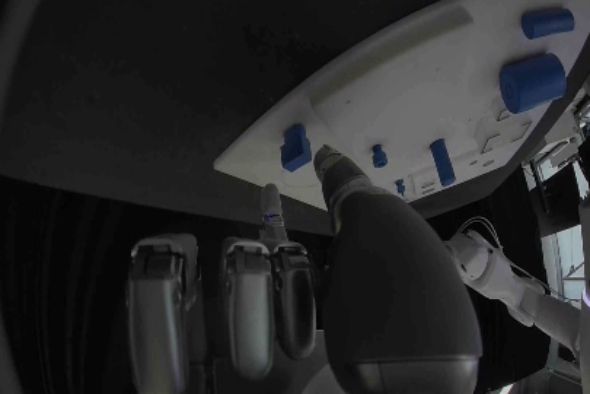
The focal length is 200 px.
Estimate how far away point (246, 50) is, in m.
0.091
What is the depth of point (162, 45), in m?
0.070
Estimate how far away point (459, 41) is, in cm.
7.5
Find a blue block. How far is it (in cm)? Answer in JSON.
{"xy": [295, 146], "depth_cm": 14.0}
